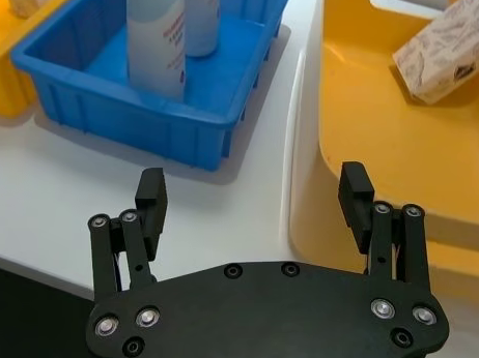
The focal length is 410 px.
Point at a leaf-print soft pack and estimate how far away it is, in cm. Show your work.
Location: (455, 45)
Opposite edges: (429, 24), (472, 76)
Apparent size = √((472 − 429)² + (76 − 24)²) = 67 px
Actual size ≈ 6.8 cm
Distance from the camera = focal length × actual size / apparent size = 410 × 6.8 / 67 = 41.6 cm
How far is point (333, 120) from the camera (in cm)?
39.1
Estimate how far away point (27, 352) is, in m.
0.788
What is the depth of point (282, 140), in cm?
37.1
